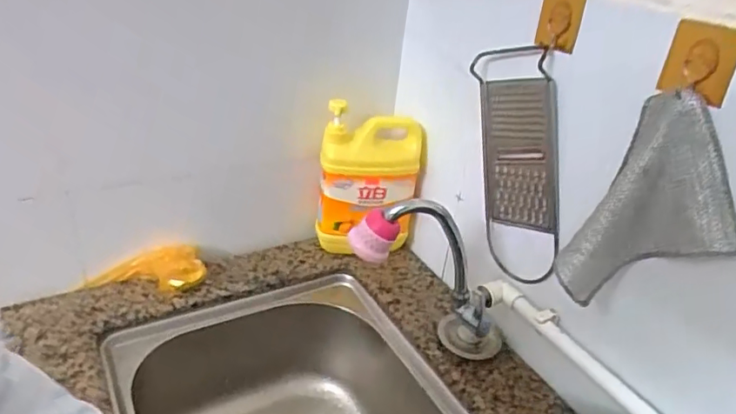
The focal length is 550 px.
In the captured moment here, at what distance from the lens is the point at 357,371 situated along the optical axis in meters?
0.895

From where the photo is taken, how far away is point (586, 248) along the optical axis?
0.522 metres

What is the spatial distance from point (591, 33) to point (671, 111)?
13.0cm

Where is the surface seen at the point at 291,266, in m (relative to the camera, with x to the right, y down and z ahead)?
(-0.119, 0.093, 0.868)

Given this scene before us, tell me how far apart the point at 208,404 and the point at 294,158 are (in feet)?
1.270

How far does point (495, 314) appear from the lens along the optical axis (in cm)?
72.1

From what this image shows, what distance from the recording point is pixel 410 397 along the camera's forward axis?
2.838ft

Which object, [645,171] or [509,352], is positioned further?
[509,352]

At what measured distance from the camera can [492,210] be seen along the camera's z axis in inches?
27.75

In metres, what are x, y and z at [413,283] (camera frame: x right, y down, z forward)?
(0.069, 0.115, 0.834)

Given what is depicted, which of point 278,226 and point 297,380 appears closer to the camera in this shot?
point 297,380

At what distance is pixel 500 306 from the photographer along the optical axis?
709 millimetres

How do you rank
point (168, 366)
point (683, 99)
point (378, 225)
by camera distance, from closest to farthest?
point (683, 99) < point (378, 225) < point (168, 366)

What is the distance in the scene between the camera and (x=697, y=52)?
46.6cm

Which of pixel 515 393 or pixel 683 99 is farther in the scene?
pixel 515 393

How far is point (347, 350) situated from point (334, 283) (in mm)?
132

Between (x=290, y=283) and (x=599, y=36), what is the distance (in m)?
0.535

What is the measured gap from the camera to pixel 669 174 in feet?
1.594

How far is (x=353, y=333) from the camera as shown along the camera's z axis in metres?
0.896

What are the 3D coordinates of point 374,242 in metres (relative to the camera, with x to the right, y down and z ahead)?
(0.007, 0.038, 0.590)

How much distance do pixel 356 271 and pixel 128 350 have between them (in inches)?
13.23

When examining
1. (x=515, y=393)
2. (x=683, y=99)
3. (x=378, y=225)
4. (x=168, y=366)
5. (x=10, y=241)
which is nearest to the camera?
(x=683, y=99)

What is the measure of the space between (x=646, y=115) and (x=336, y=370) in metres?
0.611
